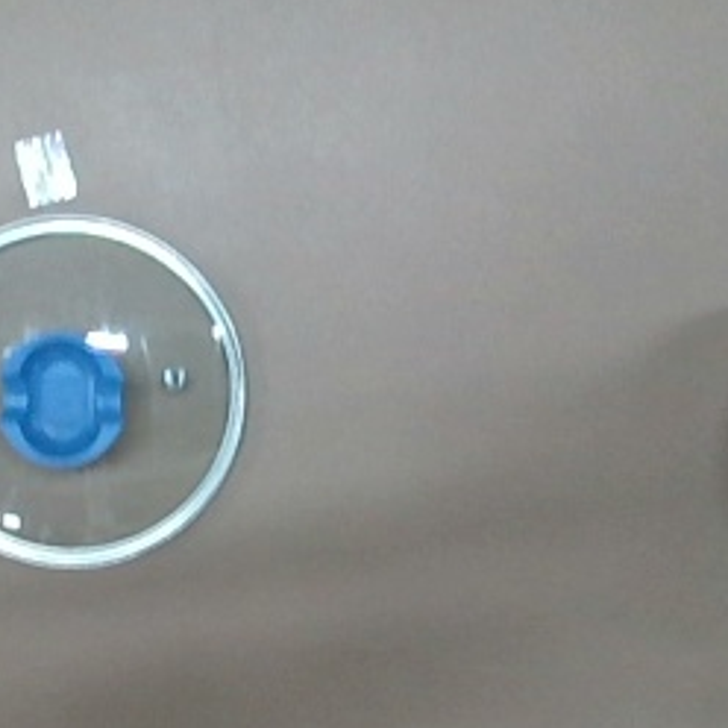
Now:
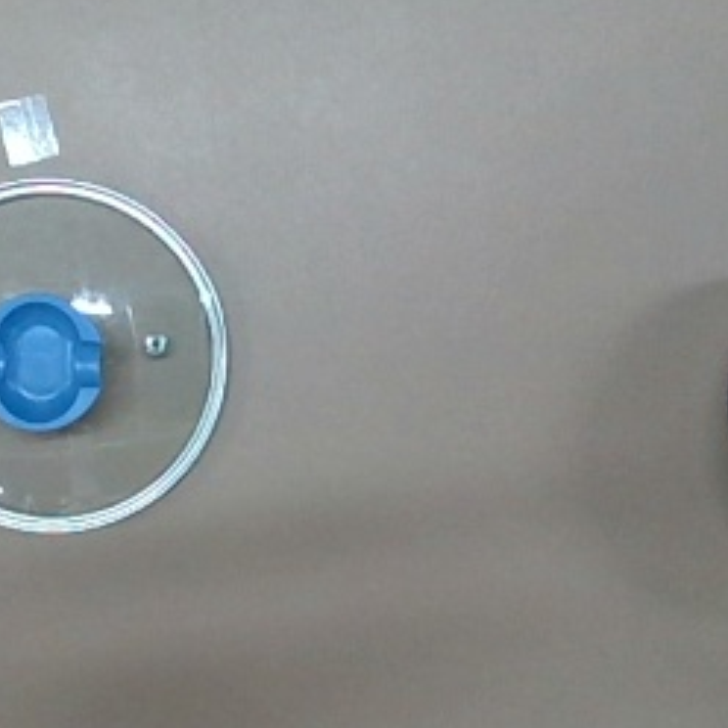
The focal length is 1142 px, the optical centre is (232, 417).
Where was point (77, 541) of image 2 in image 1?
[96, 573]
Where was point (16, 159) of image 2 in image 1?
[35, 198]
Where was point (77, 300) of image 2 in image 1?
[96, 335]
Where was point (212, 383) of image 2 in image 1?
[231, 416]
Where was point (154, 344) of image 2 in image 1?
[172, 379]
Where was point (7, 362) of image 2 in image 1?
[30, 399]
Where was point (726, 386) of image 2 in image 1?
out of view
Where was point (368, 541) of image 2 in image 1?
[385, 569]
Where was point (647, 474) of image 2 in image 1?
[659, 499]
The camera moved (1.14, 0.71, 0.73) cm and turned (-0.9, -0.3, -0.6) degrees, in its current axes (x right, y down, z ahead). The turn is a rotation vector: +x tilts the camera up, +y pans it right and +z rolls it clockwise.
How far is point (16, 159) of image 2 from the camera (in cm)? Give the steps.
Same point in image 1: (35, 198)
Lens distortion: small
Without the rotation = (35, 198) rotated by (0.9, 0.3, 0.6) degrees = (43, 178)
Shift in x = 43 - 16 = 27 px
Pixels from centre = 43 - 232 = -189 px
Depth = (focal length * move right - pixels from centre * move ahead) / shift = (1142 * 1.14 - (-189) * 0.73) / 27 = (1301.88 - (-137.97)) / 27 = 1439.85 / 27 = 53.3 cm
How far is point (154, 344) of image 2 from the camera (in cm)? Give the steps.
Same point in image 1: (172, 379)
Lens distortion: small
Without the rotation = (172, 379) rotated by (0.9, 0.3, 0.6) degrees = (178, 360)
Shift in x = 178 - 154 = 24 px
Pixels from centre = 178 - 232 = -54 px
Depth = (focal length * move right - pixels from centre * move ahead) / shift = (1142 * 1.14 - (-54) * 0.73) / 24 = (1301.88 - (-39.42)) / 24 = 1341.3 / 24 = 55.9 cm
